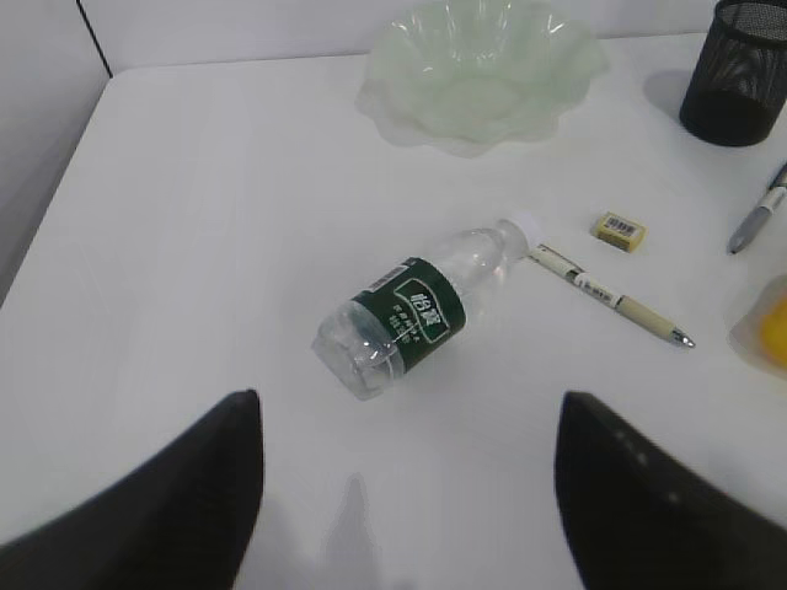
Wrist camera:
> Seen from the camera, does reaching the bottle near (408, 314) from its right put the hand between the yellow eraser near (612, 228) and the bottle near (408, 314)?
[a] yes
[b] no
[a] yes
> If you average the pixel positions of the pen near (632, 310) and the bottle near (408, 314), is the result to the left or right of the bottle near (408, 314)?
[a] left
[b] right
[b] right
> Suppose the bottle near (408, 314) exactly fills one box and the yellow eraser near (612, 228) exactly fills another. Which box holds the bottle near (408, 314), the bigger box or the smaller box?
[a] the smaller box
[b] the bigger box
[b] the bigger box
> Turn this picture through a half turn: is the yellow eraser near (612, 228) then on the left or right of it?
[a] left
[b] right
[a] left
